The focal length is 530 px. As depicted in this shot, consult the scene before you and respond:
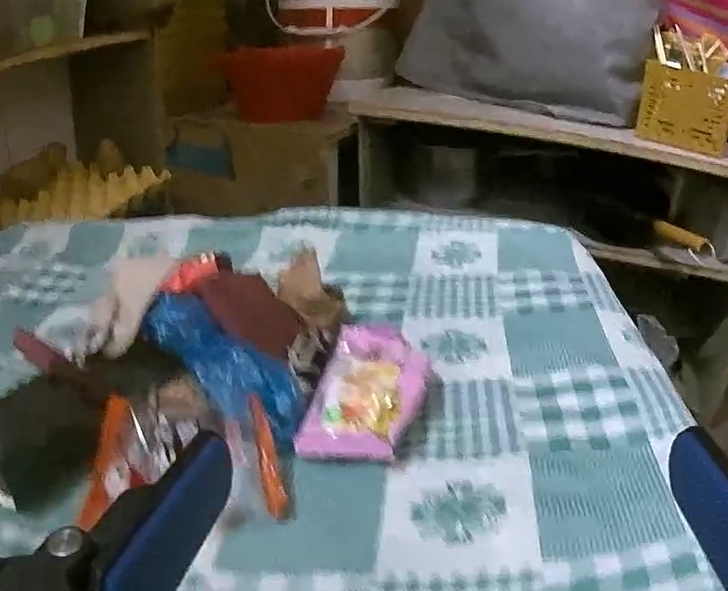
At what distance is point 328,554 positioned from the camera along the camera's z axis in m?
0.240

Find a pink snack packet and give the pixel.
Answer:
(364, 395)

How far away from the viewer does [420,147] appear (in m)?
0.968

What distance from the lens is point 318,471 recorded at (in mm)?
288

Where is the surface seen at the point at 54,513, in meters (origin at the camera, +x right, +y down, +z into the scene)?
(-0.183, 0.125, 0.251)

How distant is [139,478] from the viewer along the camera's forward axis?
9.60 inches

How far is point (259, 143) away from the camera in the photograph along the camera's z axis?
0.847 m

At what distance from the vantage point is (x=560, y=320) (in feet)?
1.343

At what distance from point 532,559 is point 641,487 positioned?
0.272 ft

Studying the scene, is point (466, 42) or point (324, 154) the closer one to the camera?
point (324, 154)

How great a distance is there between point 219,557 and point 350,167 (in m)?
0.814

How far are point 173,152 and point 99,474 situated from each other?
79.7 centimetres

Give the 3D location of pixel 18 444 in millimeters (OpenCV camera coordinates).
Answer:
(-194, 82, 241)

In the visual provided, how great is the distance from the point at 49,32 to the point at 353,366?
74.8 cm

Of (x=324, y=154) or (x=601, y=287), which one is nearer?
(x=601, y=287)

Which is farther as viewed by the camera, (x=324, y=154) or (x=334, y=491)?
(x=324, y=154)

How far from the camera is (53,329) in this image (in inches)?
16.13

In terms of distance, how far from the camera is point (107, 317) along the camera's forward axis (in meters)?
0.317
